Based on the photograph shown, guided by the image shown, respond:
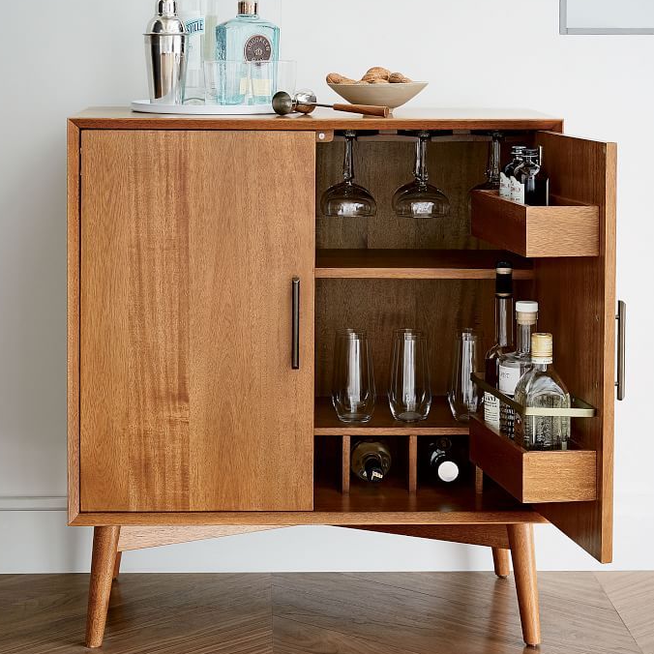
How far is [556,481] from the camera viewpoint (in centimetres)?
192

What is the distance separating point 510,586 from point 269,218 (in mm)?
1212

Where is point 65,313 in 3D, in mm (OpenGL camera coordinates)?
(-674, 34, -2712)

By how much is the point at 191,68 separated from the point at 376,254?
605 mm

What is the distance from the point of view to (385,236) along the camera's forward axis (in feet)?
8.66

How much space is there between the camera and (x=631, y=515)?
110 inches

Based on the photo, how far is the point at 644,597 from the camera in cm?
265

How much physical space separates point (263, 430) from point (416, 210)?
24.0 inches

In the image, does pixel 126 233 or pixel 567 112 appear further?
pixel 567 112

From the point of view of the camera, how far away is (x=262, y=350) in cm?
216

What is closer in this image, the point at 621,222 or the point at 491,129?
the point at 491,129

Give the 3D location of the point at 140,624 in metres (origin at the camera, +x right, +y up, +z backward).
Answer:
(-0.44, -0.70, -2.47)

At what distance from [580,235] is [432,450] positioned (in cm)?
73

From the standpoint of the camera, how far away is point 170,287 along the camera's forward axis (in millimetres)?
2134

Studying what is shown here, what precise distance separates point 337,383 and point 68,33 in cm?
111

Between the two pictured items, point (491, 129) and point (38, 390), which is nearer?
point (491, 129)

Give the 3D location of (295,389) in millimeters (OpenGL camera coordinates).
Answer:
(-65, -130, -2185)

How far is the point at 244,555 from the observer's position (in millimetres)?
2798

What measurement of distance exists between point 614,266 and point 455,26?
1.03 metres

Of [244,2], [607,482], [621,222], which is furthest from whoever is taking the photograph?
[621,222]

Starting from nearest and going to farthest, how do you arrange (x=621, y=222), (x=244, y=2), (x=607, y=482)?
(x=607, y=482) → (x=244, y=2) → (x=621, y=222)

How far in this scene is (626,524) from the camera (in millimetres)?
2800

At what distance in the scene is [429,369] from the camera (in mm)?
2536
